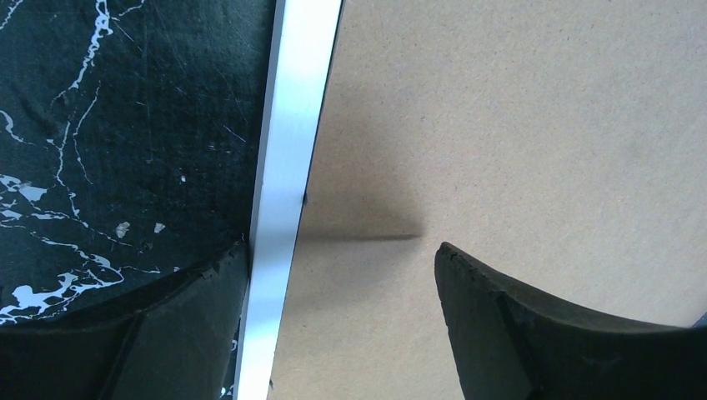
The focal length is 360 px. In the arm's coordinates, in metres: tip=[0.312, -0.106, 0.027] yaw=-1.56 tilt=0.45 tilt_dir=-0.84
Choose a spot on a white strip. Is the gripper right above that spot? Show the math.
White strip: pixel (305, 17)
Spot straight below the gripper: (340, 243)
Error right in the image: about -0.009 m
Error up in the image: about 0.085 m
Image right, in the arm's axes = (cos(yaw), sin(yaw)) = (cos(-1.56), sin(-1.56)) = (0.011, -1.000)
Image up, in the arm's axes = (-sin(yaw), cos(yaw)) = (1.000, 0.011)
Move = error right * image right + error up * image up = -0.009 * (0.011, -1.000) + 0.085 * (1.000, 0.011) = (0.085, 0.010) m
Goal = tip + move = (0.312, -0.106) + (0.085, 0.010) = (0.397, -0.096) m
Distance to move = sqrt(0.085^2 + 0.010^2) = 0.086 m
Lined up (within 0.02 m)? 0.086 >= 0.02, so no
